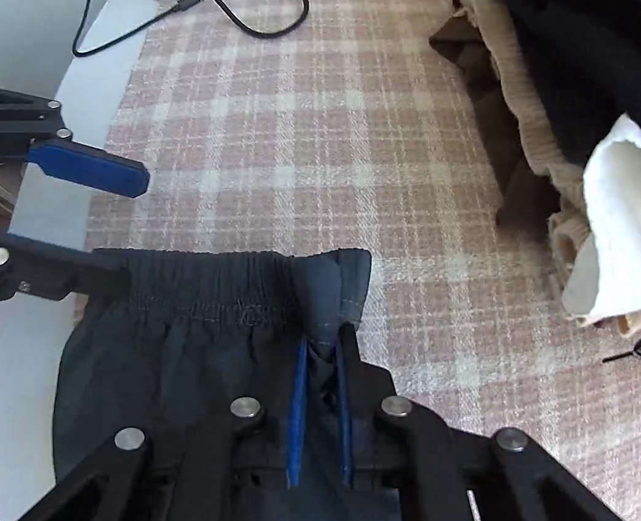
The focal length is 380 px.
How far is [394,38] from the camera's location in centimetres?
20.7

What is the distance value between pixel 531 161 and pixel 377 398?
0.131m

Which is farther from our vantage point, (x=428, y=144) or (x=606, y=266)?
(x=428, y=144)

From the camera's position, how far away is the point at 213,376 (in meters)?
0.145

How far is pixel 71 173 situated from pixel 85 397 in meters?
0.102

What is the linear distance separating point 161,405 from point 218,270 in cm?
6.4

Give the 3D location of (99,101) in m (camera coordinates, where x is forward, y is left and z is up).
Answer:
(0.209, 0.151, 0.106)

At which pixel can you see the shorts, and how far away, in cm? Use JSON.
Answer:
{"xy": [197, 317], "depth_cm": 15.2}

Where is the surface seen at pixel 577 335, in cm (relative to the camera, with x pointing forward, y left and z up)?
(14.6, -12.1, -3.8)

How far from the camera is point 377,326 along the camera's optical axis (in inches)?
6.11

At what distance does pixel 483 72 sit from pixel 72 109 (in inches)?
10.61

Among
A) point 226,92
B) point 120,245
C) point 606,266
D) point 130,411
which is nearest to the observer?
point 606,266

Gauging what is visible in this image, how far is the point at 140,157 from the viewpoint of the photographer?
190 millimetres

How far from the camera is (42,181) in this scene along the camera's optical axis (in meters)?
0.192

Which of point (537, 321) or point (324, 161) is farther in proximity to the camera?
point (324, 161)

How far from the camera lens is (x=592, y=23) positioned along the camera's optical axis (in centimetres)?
8.8

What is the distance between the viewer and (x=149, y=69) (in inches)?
8.40

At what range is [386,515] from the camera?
0.122 metres
